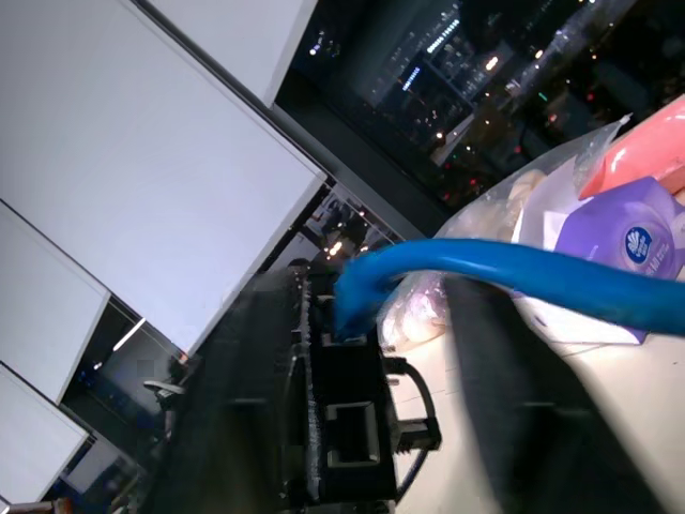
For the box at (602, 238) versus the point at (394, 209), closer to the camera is the box at (602, 238).
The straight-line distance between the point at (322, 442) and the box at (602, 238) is 295 millimetres.
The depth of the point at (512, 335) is 70 millimetres.
